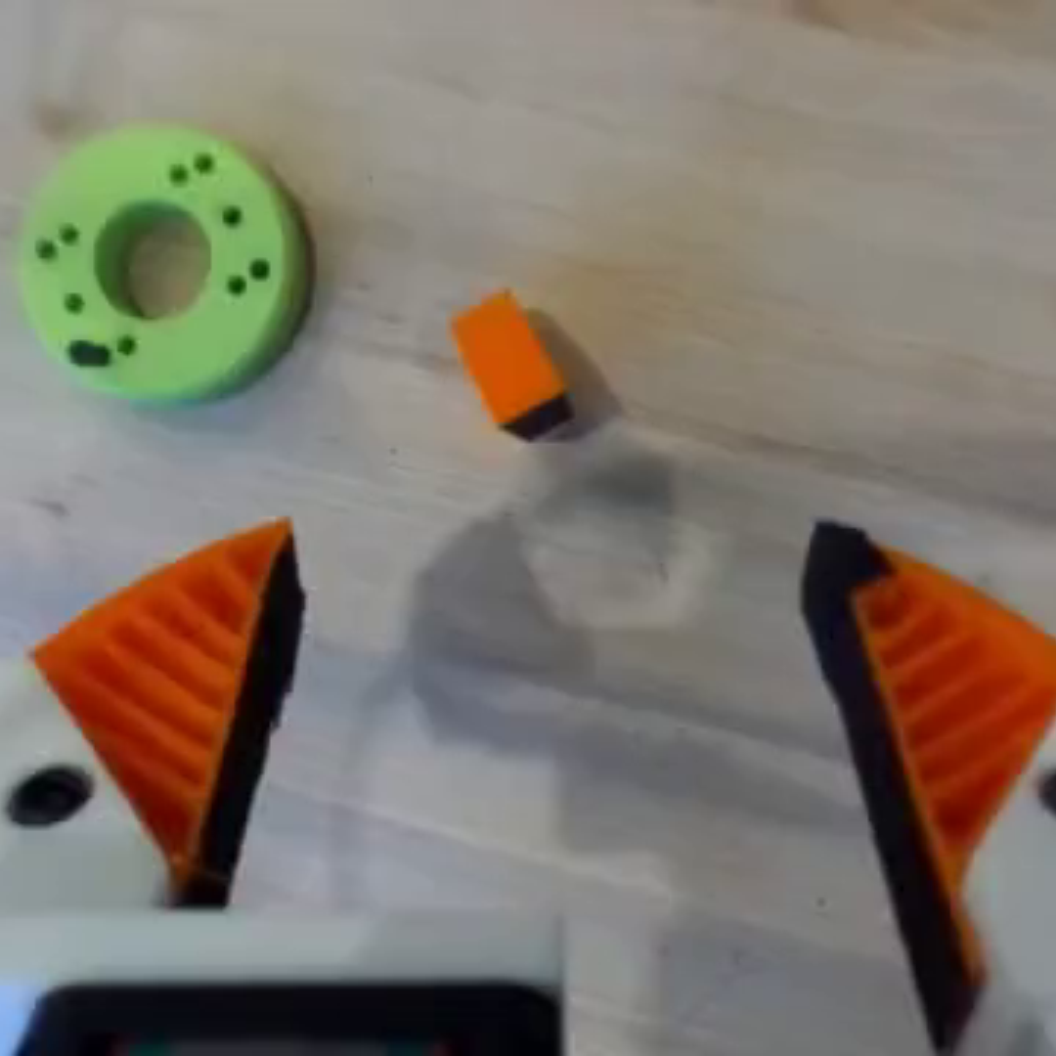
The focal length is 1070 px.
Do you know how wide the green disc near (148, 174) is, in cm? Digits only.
9.1
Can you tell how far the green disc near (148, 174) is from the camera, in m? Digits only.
0.336
